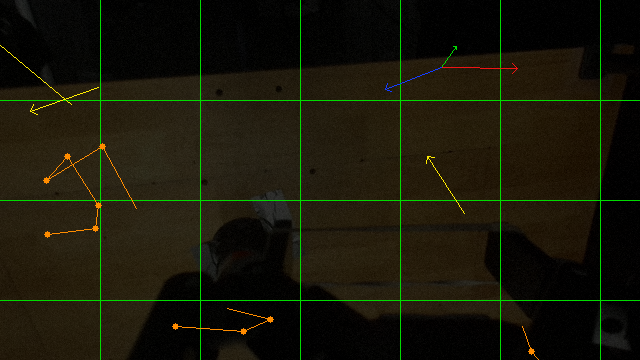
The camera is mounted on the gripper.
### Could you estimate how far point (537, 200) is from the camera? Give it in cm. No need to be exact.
64

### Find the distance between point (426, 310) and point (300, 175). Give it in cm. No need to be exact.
37

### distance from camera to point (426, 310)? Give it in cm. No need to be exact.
69

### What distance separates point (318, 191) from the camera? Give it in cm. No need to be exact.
57

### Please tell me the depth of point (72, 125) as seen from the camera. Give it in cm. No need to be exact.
48

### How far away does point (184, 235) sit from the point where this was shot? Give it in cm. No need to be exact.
56

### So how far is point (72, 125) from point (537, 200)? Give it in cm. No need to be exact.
73

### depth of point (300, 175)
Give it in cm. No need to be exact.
55

